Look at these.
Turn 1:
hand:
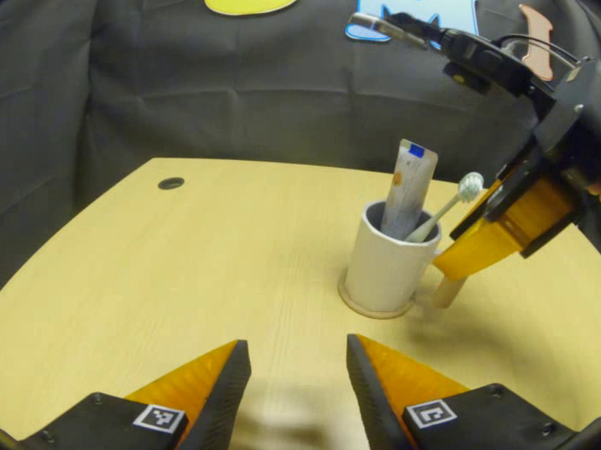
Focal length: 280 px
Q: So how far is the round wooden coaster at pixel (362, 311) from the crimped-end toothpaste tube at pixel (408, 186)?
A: approx 163mm
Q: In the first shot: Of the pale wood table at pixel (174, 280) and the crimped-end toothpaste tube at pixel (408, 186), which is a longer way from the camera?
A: The pale wood table is deeper.
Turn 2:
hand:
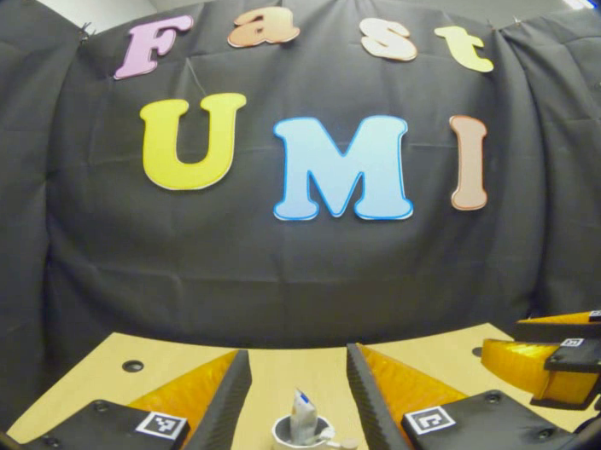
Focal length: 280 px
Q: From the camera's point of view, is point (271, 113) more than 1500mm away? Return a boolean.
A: false
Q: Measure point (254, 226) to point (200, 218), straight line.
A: It's about 149mm.
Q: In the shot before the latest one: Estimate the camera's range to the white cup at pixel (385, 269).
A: Depth: 252mm.
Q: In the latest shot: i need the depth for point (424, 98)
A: That's 665mm.
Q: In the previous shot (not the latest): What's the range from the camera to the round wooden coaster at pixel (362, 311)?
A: That's 291mm.
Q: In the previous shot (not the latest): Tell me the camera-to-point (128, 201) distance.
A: 463mm.
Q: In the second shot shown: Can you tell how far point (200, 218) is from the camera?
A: Roughly 697mm.
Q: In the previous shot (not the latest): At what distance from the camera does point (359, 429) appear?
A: It's 171mm away.
